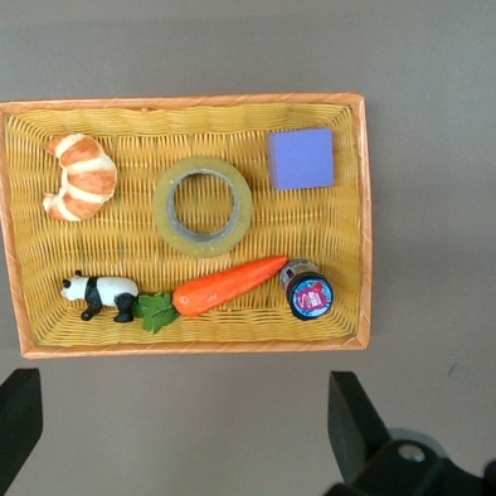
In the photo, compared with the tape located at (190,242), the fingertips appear lower.
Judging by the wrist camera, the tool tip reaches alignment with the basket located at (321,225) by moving up.
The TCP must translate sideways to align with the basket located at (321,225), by 137 millimeters to the right.
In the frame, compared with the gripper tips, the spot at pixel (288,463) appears lower.
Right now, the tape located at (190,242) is 385 millimeters from the gripper tips.
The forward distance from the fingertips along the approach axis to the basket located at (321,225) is 424 millimeters.
